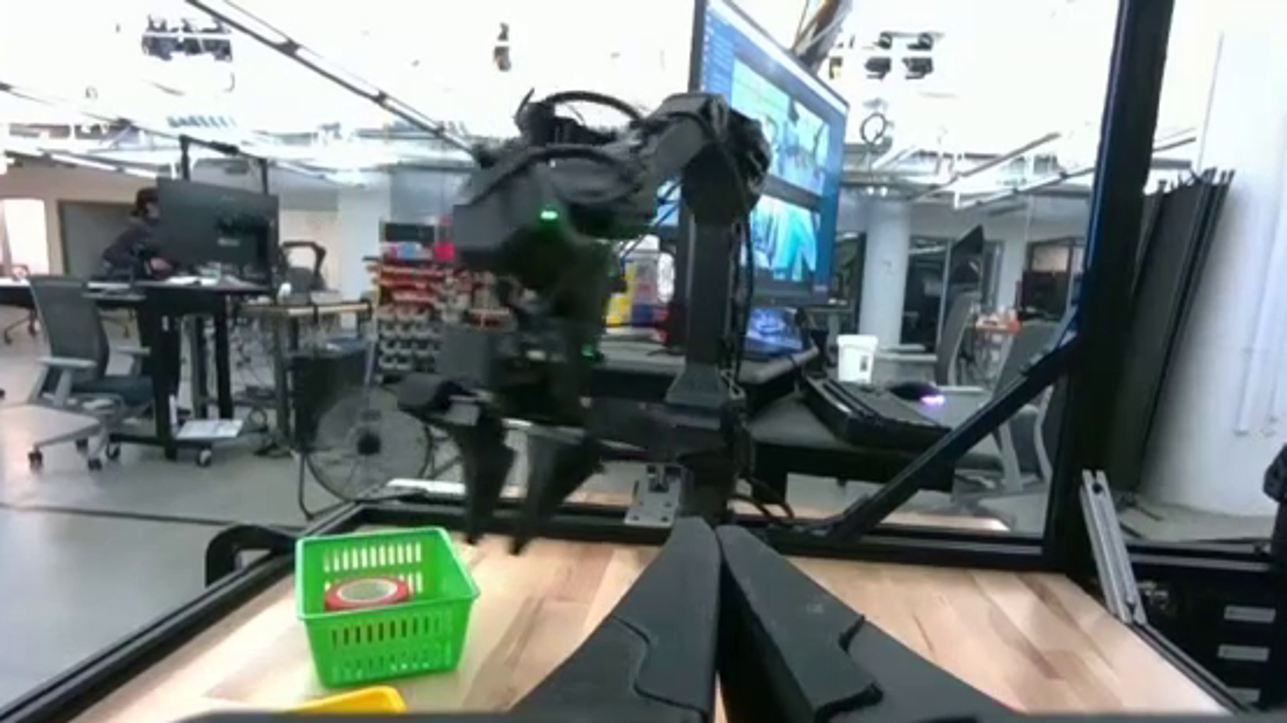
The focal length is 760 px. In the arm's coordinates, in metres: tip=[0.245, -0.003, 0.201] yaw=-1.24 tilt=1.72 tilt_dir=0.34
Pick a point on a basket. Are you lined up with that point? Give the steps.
Basket: at (398, 640)
Where the gripper would land if it went straight down: below the picture
Error right in the picture ≈ -0.163 m
Error up in the picture ≈ 0.336 m
Picture right, in the arm's axes = (cos(yaw), sin(yaw)) = (cos(-1.24), sin(-1.24)) = (0.325, -0.946)
Picture up, in the arm's axes = (-sin(yaw), cos(yaw)) = (0.946, 0.325)
Move = error right × picture right + error up × picture up = -0.163 × (0.325, -0.946) + 0.336 × (0.946, 0.325) = (0.265, 0.263) m
Goal = tip + move = (0.245, -0.003) + (0.265, 0.263) = (0.510, 0.260) m
Distance to move = √(0.265² + 0.263²) = 0.373 m
Lined up (within 0.02 m)? 0.373 ≥ 0.02, so no
